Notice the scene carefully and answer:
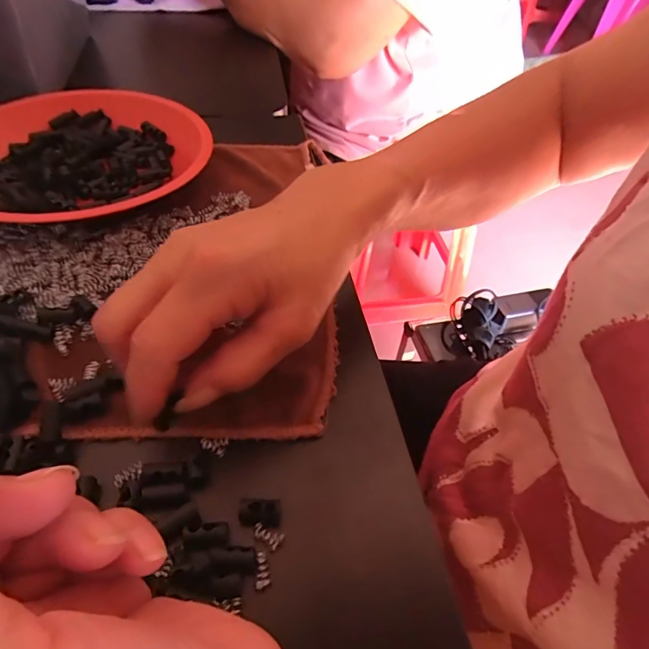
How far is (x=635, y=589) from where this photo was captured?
168 mm

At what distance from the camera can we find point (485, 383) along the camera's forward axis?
0.37m

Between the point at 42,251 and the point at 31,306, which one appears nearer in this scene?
the point at 31,306

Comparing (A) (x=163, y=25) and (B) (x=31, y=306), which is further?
(A) (x=163, y=25)

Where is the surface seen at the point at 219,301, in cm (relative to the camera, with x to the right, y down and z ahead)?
(-4.1, -0.9, 18.2)

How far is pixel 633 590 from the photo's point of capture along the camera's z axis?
169 millimetres

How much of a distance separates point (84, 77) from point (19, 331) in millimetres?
633

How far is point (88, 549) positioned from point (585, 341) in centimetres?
20.5

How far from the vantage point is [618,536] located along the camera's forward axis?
17.7 centimetres

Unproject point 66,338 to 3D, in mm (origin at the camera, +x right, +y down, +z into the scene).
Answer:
(-145, 8, 262)

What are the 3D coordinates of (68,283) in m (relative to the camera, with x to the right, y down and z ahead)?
(-0.159, -0.026, 0.288)

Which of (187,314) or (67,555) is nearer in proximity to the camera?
(67,555)

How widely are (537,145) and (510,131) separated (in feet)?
0.07

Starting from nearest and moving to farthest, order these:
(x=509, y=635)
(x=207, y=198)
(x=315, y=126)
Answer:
(x=509, y=635)
(x=207, y=198)
(x=315, y=126)

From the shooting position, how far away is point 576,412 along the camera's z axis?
20.8cm

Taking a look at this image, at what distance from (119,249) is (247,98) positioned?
464mm

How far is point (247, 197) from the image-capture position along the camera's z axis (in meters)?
0.35

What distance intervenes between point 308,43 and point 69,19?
1.215 feet

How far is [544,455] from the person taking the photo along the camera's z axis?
23.3 cm

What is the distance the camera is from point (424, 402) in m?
0.55

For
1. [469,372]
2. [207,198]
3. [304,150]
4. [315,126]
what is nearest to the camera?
[207,198]

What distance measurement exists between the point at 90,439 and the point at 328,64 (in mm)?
523

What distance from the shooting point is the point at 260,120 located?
0.72 metres
